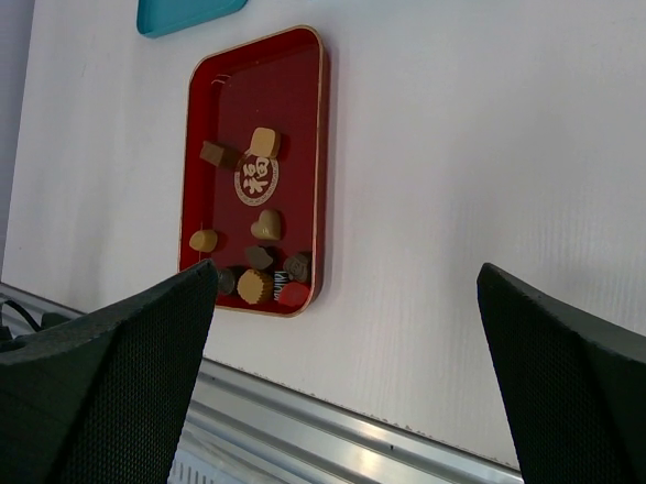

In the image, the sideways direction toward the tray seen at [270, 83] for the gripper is left.
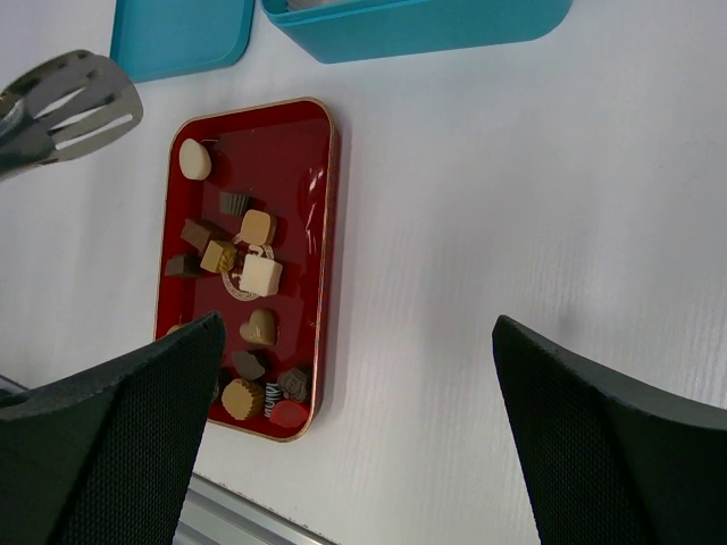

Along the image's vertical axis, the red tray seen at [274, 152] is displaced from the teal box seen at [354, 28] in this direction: down.
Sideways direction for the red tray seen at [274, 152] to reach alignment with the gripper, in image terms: right.
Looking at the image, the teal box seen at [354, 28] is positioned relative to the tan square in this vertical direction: up.
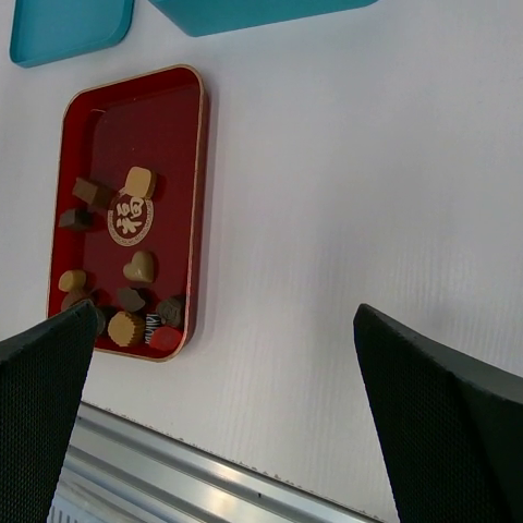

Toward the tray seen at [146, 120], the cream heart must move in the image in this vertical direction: up.
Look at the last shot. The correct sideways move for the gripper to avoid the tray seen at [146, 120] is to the right.
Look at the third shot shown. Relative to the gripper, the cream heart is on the left.
